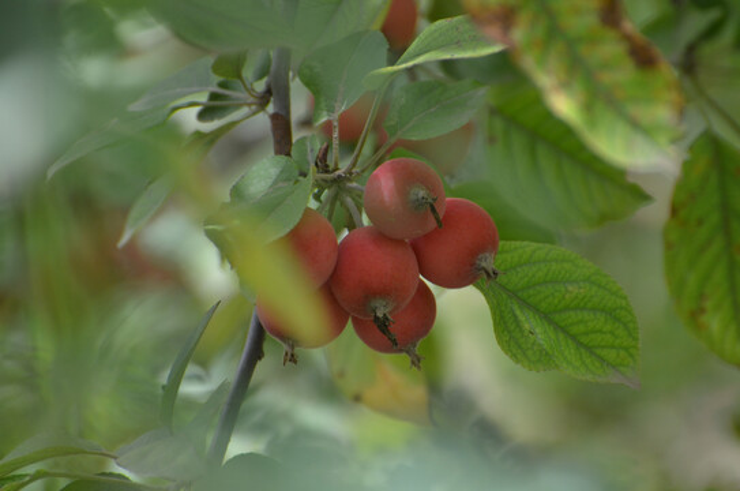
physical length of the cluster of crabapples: 0.059 m
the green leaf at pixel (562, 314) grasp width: 0.034 m
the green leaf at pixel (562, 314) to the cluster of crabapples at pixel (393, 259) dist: 0.062 m
